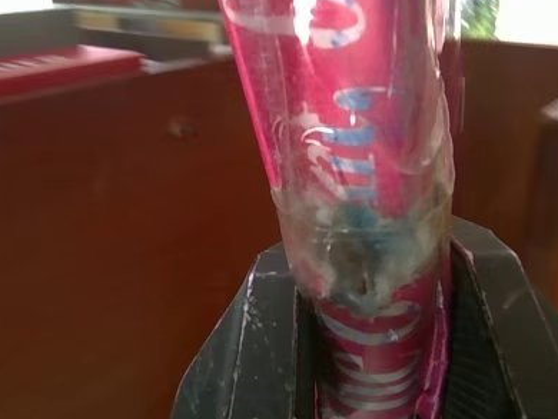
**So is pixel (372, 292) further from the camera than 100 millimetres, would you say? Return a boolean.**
False

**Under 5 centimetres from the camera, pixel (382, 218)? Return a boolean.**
False

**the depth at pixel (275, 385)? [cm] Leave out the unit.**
6.1

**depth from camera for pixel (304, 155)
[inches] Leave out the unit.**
2.4

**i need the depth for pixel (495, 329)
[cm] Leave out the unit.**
6.4

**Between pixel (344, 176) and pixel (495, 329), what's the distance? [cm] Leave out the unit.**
2.5

